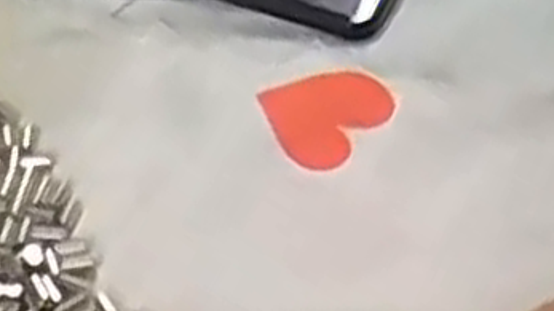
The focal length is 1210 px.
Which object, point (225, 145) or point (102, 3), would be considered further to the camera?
point (102, 3)

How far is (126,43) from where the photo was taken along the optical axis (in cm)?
44.5

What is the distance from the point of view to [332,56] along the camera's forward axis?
0.432m

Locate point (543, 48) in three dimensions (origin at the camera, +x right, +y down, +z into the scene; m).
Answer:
(0.094, -0.038, 0.429)

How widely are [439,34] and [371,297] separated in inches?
4.34

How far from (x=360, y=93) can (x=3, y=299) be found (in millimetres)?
140

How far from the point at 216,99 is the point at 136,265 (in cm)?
7.2

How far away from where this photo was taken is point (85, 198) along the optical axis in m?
0.401

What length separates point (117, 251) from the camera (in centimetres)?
38.9

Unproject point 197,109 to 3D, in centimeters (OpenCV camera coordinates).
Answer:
(-2.8, -1.6, 42.4)

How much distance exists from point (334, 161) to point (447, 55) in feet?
0.188

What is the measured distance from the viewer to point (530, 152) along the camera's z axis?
407mm

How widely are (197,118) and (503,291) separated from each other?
4.76 inches

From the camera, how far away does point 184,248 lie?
15.30 inches

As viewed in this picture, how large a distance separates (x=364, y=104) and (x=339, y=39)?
0.032m

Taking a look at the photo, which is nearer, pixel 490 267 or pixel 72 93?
pixel 490 267

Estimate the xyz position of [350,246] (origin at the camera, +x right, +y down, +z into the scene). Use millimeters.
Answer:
(23, 29, 386)

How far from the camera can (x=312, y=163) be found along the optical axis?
410 mm

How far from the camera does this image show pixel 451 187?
400 millimetres

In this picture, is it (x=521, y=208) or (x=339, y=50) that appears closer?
(x=521, y=208)

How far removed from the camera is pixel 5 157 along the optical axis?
0.415 metres
